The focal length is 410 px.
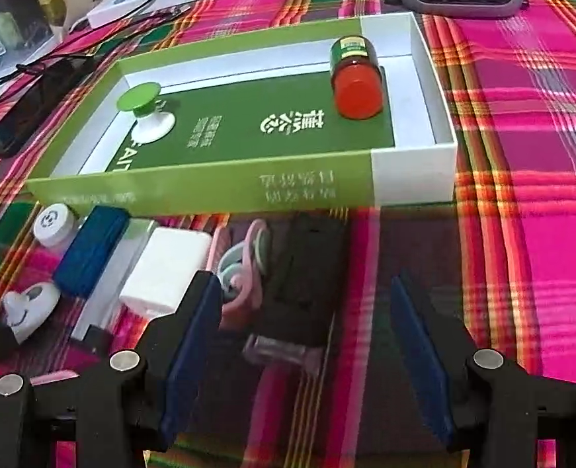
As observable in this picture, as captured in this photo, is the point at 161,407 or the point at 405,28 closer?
the point at 161,407

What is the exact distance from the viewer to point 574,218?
0.512 feet

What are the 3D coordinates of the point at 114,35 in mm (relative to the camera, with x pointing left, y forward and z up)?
(220, 428, 239)

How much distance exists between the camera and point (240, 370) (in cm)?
15.4

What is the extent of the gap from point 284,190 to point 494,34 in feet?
0.761

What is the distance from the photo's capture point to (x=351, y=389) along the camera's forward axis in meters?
0.140

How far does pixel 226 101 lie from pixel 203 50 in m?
0.050

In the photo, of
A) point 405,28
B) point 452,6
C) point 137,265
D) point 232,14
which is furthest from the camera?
point 232,14

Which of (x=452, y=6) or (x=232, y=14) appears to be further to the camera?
(x=232, y=14)

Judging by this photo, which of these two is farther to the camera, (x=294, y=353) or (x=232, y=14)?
(x=232, y=14)

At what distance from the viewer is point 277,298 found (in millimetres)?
147

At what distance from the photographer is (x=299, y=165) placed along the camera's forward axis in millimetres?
171

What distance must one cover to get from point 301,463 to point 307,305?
5.8cm

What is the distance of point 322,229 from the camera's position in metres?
0.167

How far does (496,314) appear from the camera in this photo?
0.466 feet

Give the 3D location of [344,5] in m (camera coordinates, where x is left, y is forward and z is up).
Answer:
(-0.054, 0.343, 0.217)

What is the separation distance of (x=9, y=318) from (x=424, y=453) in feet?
0.621

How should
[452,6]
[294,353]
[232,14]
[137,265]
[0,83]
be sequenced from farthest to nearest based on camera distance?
[0,83]
[232,14]
[452,6]
[137,265]
[294,353]

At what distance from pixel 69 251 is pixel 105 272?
1.06 inches

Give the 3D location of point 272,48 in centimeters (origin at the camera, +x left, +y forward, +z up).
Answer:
(1.2, 27.3, 13.3)

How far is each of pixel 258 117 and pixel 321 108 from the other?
0.135ft

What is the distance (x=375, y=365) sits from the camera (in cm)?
14.3

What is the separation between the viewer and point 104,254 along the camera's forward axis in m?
0.195
